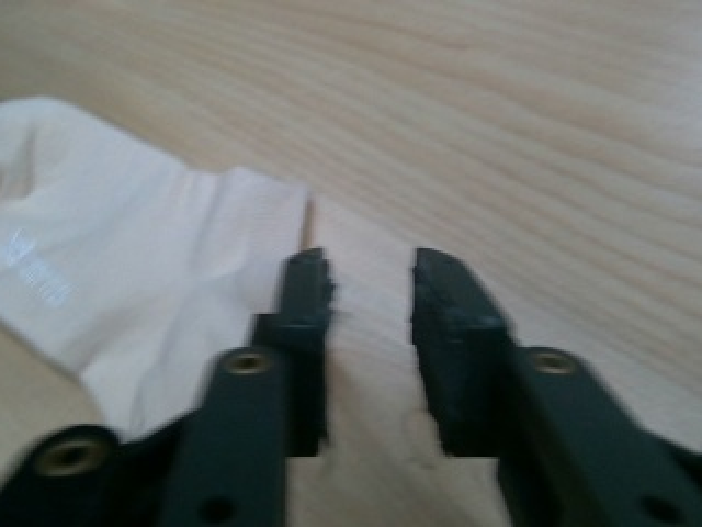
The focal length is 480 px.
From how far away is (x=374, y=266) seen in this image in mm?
149

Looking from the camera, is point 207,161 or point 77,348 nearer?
point 77,348

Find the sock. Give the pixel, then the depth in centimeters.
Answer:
[88,264], 15.9 centimeters

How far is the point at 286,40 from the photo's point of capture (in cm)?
20.6

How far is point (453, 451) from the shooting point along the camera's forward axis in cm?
7.8

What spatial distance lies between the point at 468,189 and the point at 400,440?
0.08 meters

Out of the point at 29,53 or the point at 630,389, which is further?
the point at 29,53

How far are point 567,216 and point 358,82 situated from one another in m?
0.09

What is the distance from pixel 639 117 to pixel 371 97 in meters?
0.09

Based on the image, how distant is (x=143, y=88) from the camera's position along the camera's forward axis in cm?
20.7

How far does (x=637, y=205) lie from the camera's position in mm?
144

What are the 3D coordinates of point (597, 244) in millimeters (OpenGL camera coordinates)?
(71, 5, -141)

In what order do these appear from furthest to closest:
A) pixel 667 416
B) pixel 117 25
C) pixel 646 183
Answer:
1. pixel 117 25
2. pixel 646 183
3. pixel 667 416

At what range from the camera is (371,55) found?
19.3cm

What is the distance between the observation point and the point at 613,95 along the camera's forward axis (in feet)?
0.54

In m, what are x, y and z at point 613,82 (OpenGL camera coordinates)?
(0.090, 0.062, -0.167)

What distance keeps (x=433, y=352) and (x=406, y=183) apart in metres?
0.09

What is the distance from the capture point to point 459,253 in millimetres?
147
